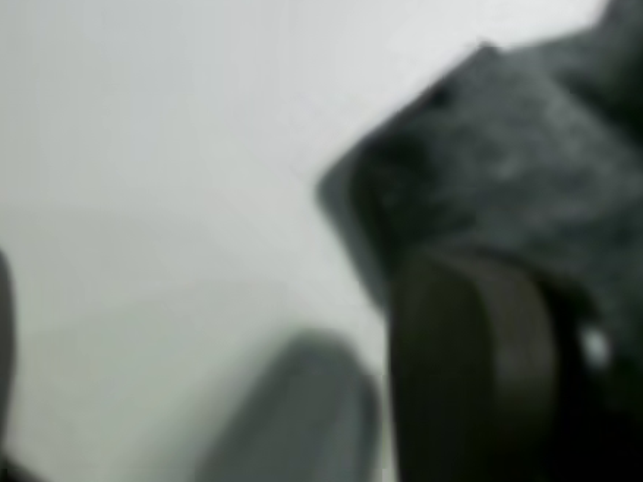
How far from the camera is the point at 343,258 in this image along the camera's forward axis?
0.13 m

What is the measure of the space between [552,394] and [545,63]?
80 mm

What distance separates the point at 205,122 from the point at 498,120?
0.05 m

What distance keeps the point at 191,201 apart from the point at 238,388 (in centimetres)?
3.2

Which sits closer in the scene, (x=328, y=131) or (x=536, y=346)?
(x=536, y=346)

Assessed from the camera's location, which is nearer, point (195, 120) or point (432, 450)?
point (432, 450)

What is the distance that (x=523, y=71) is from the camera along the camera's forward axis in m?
0.14

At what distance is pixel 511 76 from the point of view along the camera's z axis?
5.65 inches

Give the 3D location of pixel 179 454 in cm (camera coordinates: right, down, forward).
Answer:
(-2.2, 3.4, 12.1)

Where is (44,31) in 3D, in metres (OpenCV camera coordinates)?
(-0.046, -0.035, 0.133)

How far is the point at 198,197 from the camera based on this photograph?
5.17 inches

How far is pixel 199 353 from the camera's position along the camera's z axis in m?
0.12

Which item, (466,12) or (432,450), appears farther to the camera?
(466,12)

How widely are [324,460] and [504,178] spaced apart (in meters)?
0.06

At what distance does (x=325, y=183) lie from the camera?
0.14 metres

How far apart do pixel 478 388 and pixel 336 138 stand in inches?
2.50

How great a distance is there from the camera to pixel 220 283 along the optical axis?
0.13 meters

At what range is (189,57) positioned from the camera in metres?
0.14

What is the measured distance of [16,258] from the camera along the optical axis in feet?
0.41

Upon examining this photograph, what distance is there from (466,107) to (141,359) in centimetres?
6.7

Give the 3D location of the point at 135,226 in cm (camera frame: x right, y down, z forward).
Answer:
(-3.0, -0.2, 12.8)
